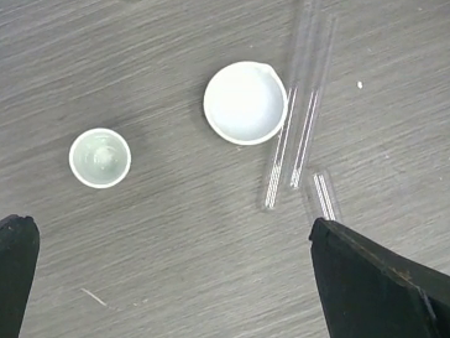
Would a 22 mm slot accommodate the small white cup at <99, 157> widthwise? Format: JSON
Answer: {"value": false}
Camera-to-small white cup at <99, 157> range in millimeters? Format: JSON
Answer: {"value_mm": 382}
